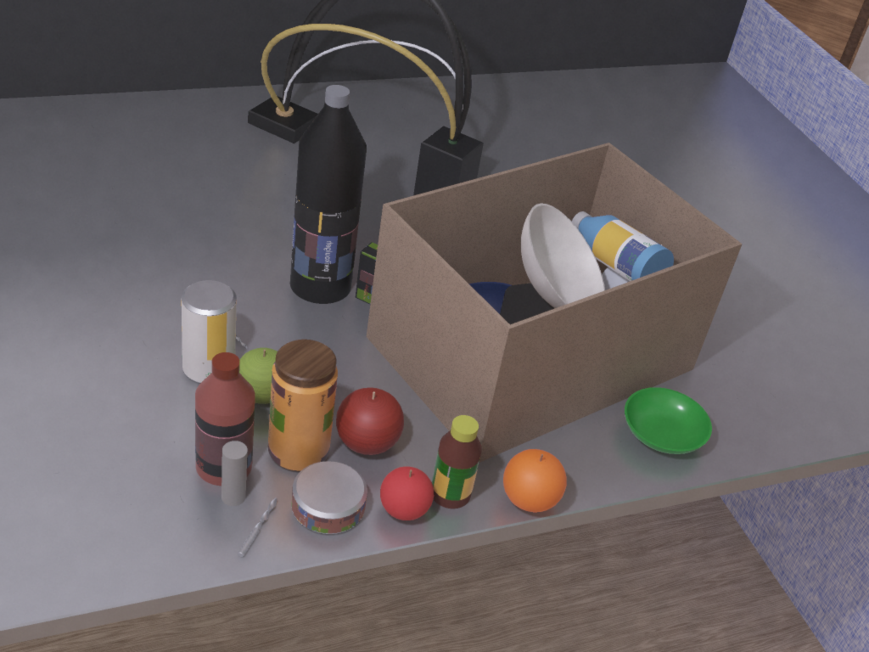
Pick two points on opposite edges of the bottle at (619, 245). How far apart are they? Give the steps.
Actual size ≈ 6.0 cm
Edge pixels: (607, 266), (631, 227)
Size in the image = √((631 − 607)² + (266 − 227)²) = 46 px
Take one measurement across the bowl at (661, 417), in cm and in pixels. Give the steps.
Actual size ≈ 11.4 cm
Edge pixels: (626, 400), (707, 441)
Size in the image = √((707 − 626)² + (441 − 400)²) = 91 px
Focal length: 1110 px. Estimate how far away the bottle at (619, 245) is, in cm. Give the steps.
Distance from the camera = focal length × actual size ÷ size in the image = 1110 × 6.0 ÷ 46 = 144.8 cm
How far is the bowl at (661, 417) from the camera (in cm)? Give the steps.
Distance from the camera = focal length × actual size ÷ size in the image = 1110 × 11.4 ÷ 91 = 139.1 cm
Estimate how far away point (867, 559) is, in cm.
211.2
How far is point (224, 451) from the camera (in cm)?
121.5
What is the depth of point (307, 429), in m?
1.261
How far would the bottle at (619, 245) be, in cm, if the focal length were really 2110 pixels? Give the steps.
Distance from the camera = focal length × actual size ÷ size in the image = 2110 × 6.0 ÷ 46 = 275.2 cm
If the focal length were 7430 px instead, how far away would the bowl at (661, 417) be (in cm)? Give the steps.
Distance from the camera = focal length × actual size ÷ size in the image = 7430 × 11.4 ÷ 91 = 930.8 cm
